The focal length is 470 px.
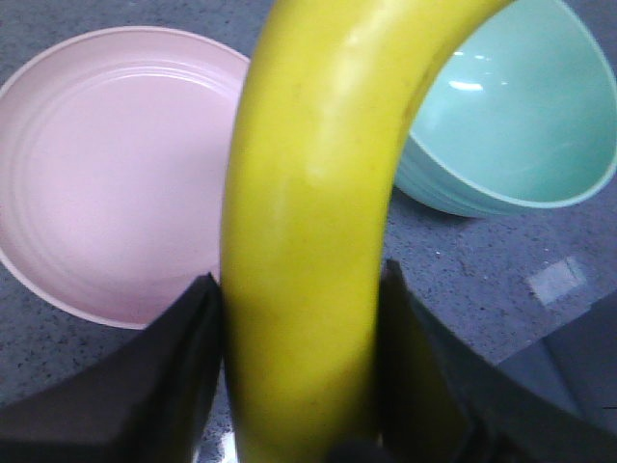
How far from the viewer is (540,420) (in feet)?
0.222

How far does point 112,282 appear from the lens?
269 millimetres

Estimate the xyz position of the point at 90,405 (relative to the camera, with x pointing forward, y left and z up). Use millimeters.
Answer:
(67, 31, -27)

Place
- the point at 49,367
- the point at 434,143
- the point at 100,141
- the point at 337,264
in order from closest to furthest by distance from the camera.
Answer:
the point at 337,264 < the point at 49,367 < the point at 100,141 < the point at 434,143

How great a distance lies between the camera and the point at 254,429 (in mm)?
109

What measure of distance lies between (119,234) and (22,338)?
0.072m

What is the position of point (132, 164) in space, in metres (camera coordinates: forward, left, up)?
(0.303, 0.113, 0.029)

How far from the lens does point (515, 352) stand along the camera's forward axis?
345mm

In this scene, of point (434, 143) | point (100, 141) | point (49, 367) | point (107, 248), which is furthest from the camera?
point (434, 143)

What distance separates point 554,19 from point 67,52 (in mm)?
340

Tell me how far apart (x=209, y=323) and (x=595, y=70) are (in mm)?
353

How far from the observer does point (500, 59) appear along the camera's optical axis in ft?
1.272

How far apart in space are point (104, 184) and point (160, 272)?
6.5 centimetres

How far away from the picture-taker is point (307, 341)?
0.101 metres

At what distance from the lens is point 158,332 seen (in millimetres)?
90

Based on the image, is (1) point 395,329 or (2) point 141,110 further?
(2) point 141,110

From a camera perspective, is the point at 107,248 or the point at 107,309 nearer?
the point at 107,309

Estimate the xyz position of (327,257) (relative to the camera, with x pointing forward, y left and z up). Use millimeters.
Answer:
(98, -4, -10)

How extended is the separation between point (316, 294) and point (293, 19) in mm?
56

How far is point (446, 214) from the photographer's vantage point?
36.9 centimetres

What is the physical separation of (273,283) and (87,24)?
31.2cm

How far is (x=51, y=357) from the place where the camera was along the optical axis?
0.252 metres

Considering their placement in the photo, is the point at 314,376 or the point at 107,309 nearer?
the point at 314,376
